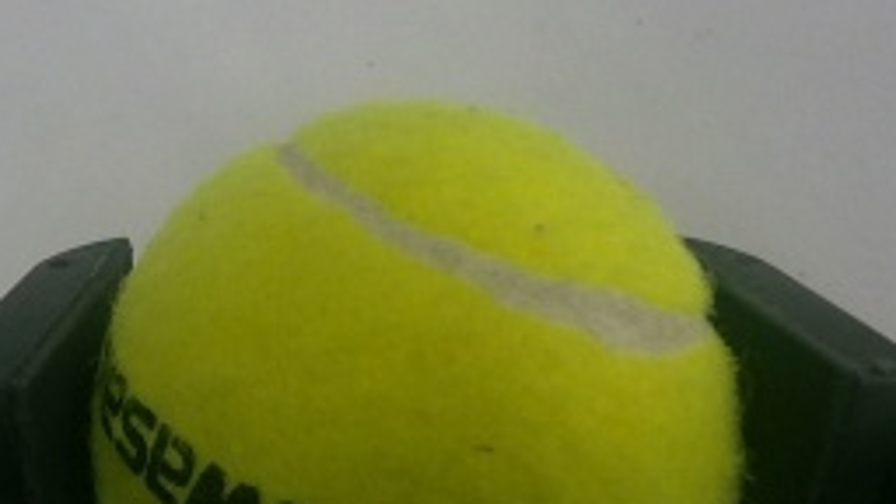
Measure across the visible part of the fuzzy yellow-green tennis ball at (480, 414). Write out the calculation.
Actual span ≈ 6.5 cm
Edge pixels: (96, 414), (733, 414)
Span in pixels = 733 − 96 = 637 px
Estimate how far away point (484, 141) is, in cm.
7.8
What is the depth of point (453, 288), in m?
0.068
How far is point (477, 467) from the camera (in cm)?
6.4
